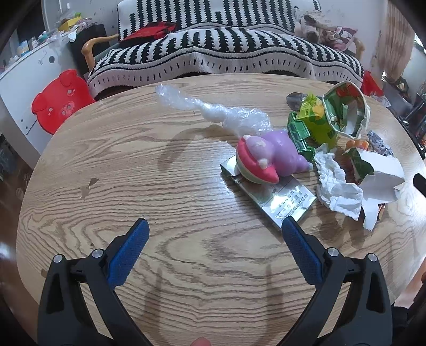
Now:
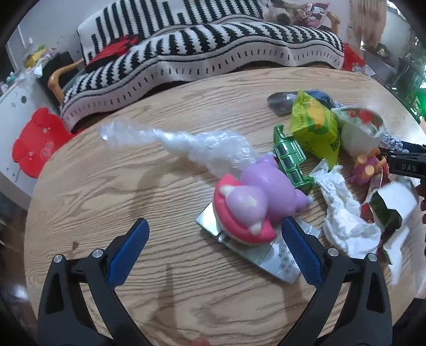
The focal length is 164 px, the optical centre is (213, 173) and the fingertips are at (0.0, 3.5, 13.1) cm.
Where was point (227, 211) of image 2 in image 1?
[245, 149]
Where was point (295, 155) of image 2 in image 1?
[303, 132]
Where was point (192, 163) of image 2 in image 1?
[223, 129]
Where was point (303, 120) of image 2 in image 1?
[308, 112]
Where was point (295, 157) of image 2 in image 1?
[302, 133]
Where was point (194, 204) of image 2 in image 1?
[220, 154]
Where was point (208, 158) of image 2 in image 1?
[237, 125]
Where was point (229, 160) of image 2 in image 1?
[254, 128]
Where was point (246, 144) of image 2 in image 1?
[268, 119]
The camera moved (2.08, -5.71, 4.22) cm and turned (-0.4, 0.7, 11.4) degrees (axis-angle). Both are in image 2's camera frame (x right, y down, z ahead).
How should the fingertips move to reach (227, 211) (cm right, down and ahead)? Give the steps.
In image 1: (245, 149)
Lens distortion: small
Without the rotation = (245, 149) rotated by (0.4, -0.7, -11.4) degrees = (237, 142)
Shift in y = 142 − 211 = -69 px
Pixels from centre = 142 − 173 = -31 px
Depth = (focal length × move down − pixels from centre × move ahead) ÷ shift = (164 × (-5.71) − (-31) × 4.22) ÷ (-69) = (-936.44 − (-130.82)) ÷ (-69) = -805.62 ÷ (-69) = 11.7 cm
Right of the camera = (x − centre x) × depth ÷ focal length = (227 − 213) × 11.7 ÷ 164 = 1.0 cm
Down from the camera = (y − centre y) × depth ÷ focal length = (211 − 173) × 11.7 ÷ 164 = 2.7 cm
From the fingertips = (right, down, depth) − fingertips = (1.0, 2.7, 11.7) − (0.0, 3.5, 13.1) = (1.0, -0.8, -1.4) cm
Between the fingers? maybe
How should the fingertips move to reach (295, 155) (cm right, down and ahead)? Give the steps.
In image 1: (303, 132)
Lens distortion: too large to triangulate
Depth ≈ 13.9 cm
Right of the camera ≈ 7.7 cm
Down from the camera ≈ -1.7 cm
From the fingertips = (right, down, depth) − fingertips = (7.7, -1.7, 13.9) − (0.0, 3.5, 13.1) = (7.7, -5.2, 0.8) cm
Between the fingers? no
